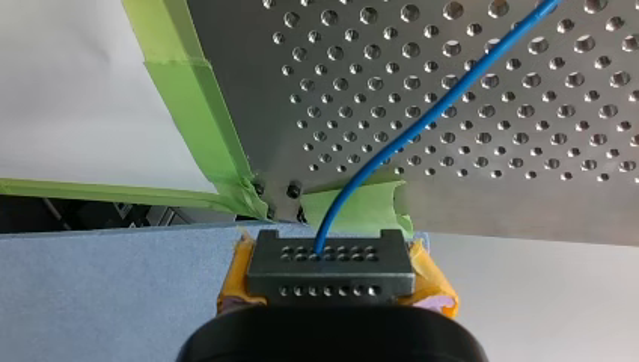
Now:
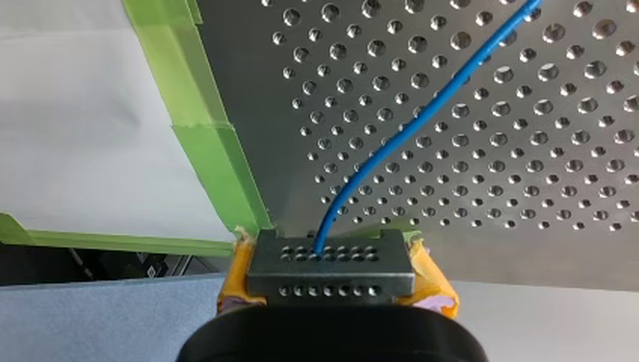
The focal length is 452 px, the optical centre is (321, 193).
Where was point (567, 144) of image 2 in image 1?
[561, 86]
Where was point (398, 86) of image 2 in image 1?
[387, 20]
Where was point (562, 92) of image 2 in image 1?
[560, 30]
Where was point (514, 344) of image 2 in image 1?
[492, 299]
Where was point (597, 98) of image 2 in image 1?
[595, 37]
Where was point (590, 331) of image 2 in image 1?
[567, 287]
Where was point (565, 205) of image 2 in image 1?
[554, 154]
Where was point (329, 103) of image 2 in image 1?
[313, 39]
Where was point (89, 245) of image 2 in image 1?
[61, 194]
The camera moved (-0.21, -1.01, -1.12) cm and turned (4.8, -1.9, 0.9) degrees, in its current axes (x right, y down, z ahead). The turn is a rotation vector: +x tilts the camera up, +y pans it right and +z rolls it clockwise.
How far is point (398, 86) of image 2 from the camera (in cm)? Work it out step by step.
Same point in image 1: (387, 20)
Lens distortion: small
Without the rotation = (387, 20) rotated by (-4.8, 1.9, -0.9) degrees = (398, 60)
Disparity in y = 60 - 86 = -26 px
Pixels from centre = 60 - 193 = -133 px
Depth = (focal length * move down - pixels from centre * move ahead) / disparity = (452 * (-1.01) - (-133) * (-1.12)) / (-26) = (-456.52 - 148.96) / (-26) = -605.48 / (-26) = 23.3 cm
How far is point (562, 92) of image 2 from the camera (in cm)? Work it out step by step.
Same point in image 1: (560, 30)
Lens distortion: small
Without the rotation = (560, 30) rotated by (-4.8, 1.9, -0.9) degrees = (571, 65)
Disparity in y = 65 - 92 = -27 px
Pixels from centre = 65 - 193 = -128 px
Depth = (focal length * move down - pixels from centre * move ahead) / disparity = (452 * (-1.01) - (-128) * (-1.12)) / (-27) = (-456.52 - 143.36) / (-27) = -599.88 / (-27) = 22.2 cm
